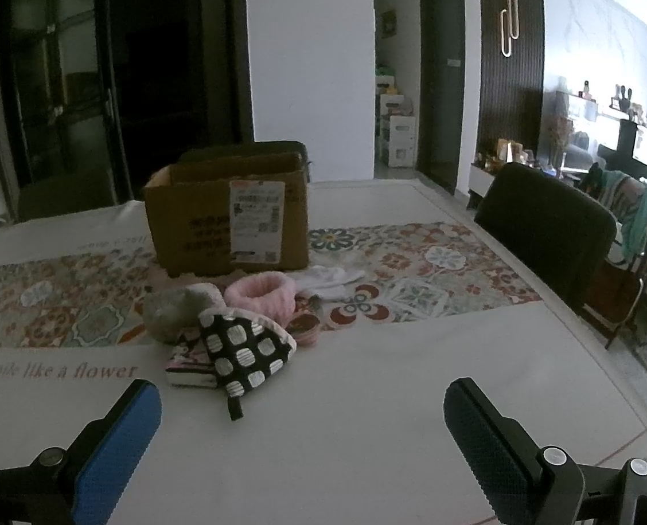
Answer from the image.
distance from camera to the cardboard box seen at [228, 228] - 19.3 inches.
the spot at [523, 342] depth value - 15.4 inches.
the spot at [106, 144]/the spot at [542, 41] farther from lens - The spot at [542, 41].
